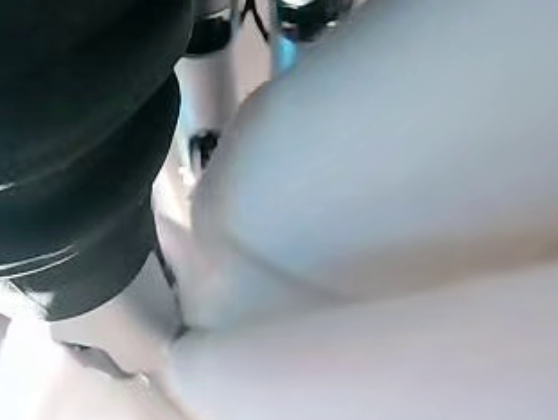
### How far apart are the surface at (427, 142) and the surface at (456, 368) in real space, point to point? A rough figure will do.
3cm.

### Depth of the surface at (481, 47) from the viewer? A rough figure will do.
7cm.

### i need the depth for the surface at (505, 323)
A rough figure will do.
8cm.

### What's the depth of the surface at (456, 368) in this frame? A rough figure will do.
8cm.

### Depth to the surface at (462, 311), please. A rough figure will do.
9cm.

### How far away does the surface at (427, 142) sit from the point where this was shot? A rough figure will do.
8cm.

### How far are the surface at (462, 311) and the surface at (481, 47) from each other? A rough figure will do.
4cm.

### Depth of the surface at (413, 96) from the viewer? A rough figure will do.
8cm.

